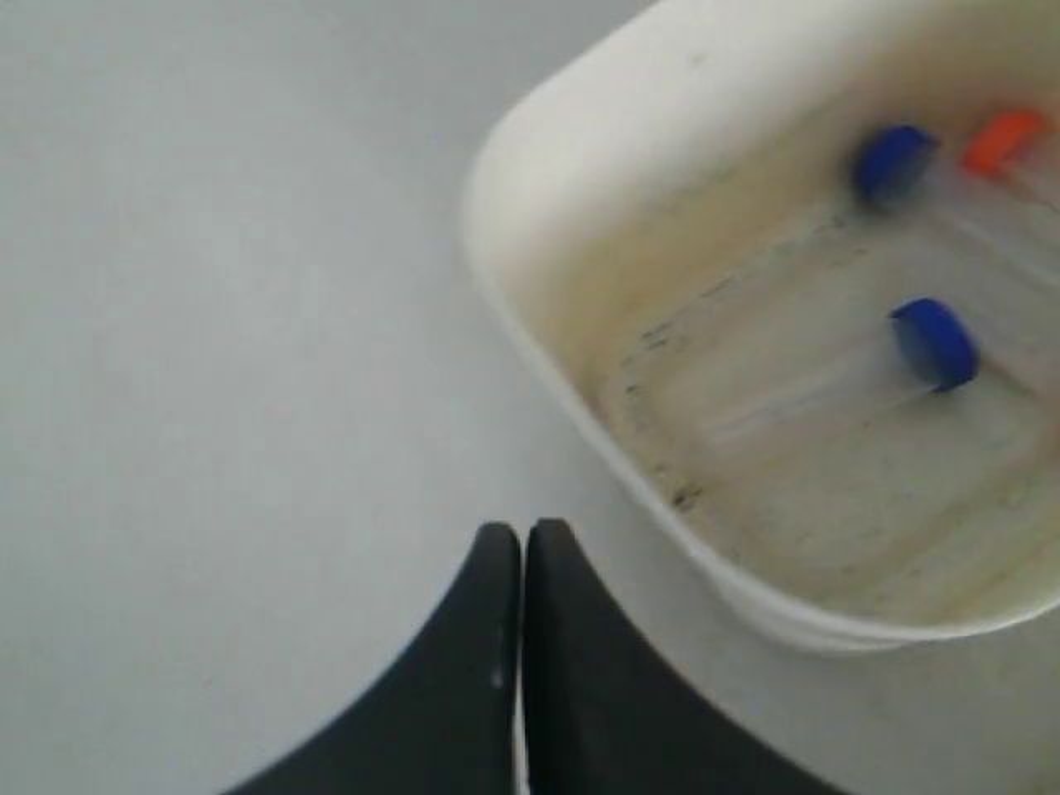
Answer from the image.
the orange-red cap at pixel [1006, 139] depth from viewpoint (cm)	34
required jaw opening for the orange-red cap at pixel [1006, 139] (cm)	2
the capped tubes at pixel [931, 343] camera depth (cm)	31
